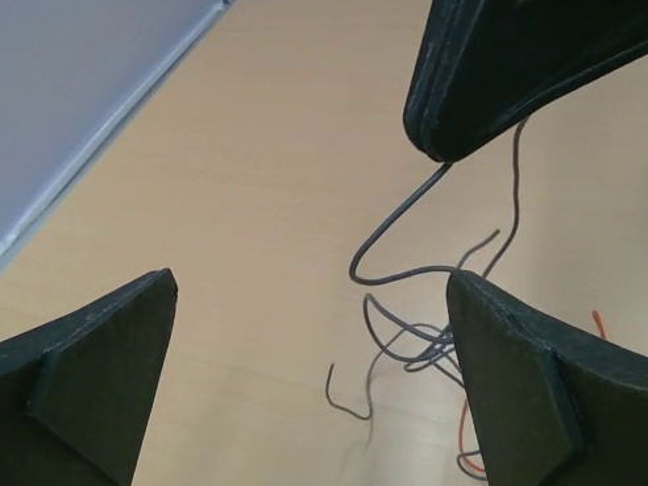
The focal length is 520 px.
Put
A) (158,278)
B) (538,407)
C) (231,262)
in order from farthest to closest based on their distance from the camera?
(231,262), (158,278), (538,407)

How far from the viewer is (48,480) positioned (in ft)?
0.28

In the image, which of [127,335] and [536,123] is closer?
[127,335]

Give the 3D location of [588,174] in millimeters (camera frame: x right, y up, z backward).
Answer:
(234, 61, -450)

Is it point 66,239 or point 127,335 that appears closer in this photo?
point 127,335

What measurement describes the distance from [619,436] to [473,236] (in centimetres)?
38.1

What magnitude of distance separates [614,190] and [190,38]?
637 mm

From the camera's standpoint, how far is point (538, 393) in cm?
8.8

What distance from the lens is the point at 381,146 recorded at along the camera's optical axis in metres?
0.53

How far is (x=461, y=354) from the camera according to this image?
139mm

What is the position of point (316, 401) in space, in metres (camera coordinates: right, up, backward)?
(-0.005, -0.112, -0.369)

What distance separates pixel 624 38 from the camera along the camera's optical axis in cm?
11.9

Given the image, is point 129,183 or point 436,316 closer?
point 436,316

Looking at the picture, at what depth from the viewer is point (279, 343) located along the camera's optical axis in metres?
0.41

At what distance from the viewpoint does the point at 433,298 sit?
1.322ft

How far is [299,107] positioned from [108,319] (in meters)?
0.53

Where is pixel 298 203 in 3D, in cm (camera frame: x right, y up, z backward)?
(-2.5, 3.8, -50.1)

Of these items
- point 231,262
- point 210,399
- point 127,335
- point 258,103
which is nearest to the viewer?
point 127,335

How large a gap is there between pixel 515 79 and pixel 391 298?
1.008 ft

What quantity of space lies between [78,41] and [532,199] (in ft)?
1.81

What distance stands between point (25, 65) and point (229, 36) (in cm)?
29.5

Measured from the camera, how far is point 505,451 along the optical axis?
0.347ft

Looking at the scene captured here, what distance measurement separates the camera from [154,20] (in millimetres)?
727
